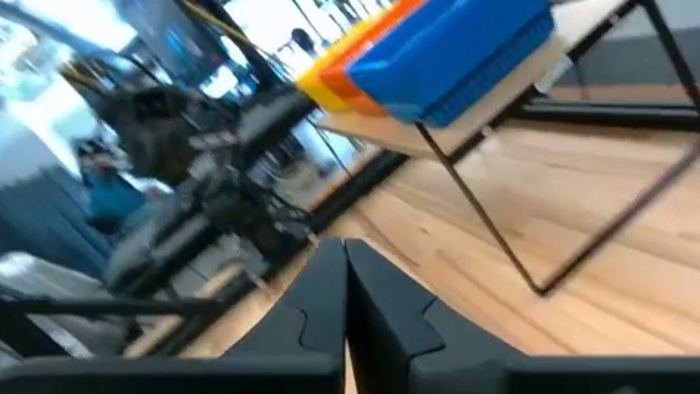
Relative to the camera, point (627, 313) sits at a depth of 34.5 centimetres.
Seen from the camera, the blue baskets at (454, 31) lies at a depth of 35.9 centimetres.
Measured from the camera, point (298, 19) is 416.7 centimetres away.
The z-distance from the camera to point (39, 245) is 378.6 centimetres.
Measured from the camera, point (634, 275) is 36.6 centimetres away.
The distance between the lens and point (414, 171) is 73.9 centimetres.
